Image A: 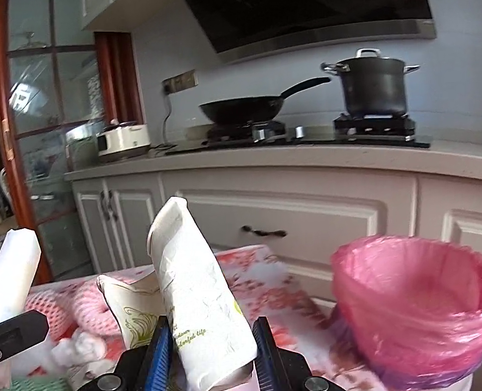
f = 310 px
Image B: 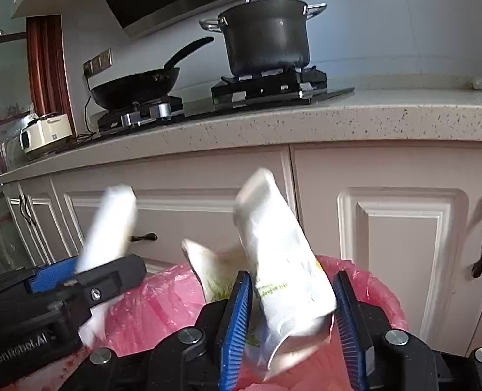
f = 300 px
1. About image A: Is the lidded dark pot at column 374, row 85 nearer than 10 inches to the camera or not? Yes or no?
No.
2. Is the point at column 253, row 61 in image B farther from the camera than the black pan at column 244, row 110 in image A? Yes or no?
No.
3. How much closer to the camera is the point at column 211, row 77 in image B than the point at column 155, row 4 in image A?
13.0 inches.
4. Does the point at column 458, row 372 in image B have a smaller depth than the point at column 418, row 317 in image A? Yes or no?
Yes.
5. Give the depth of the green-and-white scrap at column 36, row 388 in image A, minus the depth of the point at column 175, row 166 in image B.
-11.1 inches.
